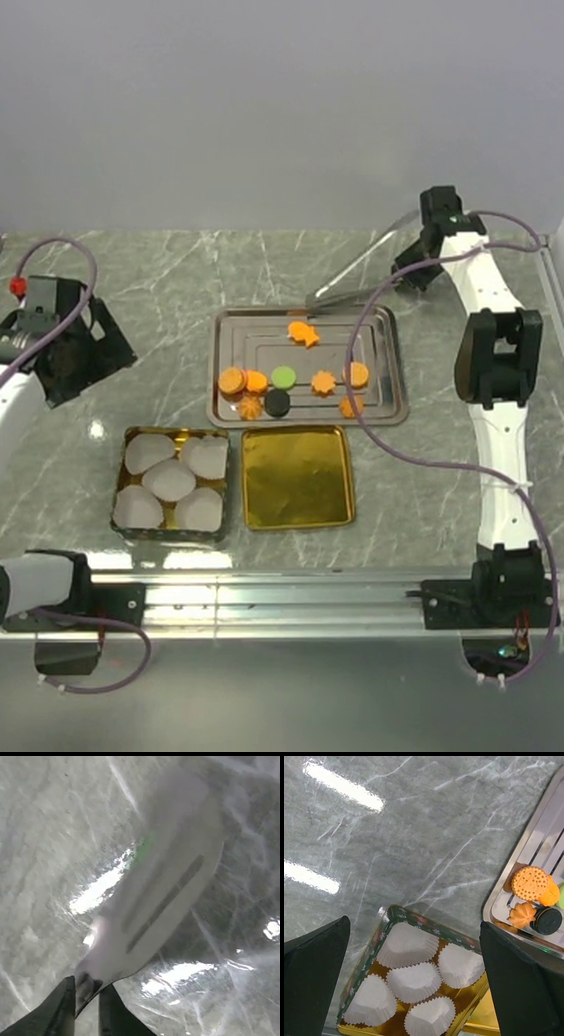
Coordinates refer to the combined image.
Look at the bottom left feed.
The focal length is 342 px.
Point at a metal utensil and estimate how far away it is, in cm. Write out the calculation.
Position in the image: (162, 894)
Opposite edges: (117, 885), (182, 917)
Size in pixels = √((182 − 117)² + (917 − 885)²) = 72 px
True size ≈ 2.8 cm
Depth = focal length × true size / size in pixels = 342 × 2.8 / 72 = 13.3 cm
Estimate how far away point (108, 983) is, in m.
0.149
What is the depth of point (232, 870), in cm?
11.2
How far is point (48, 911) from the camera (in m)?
0.154
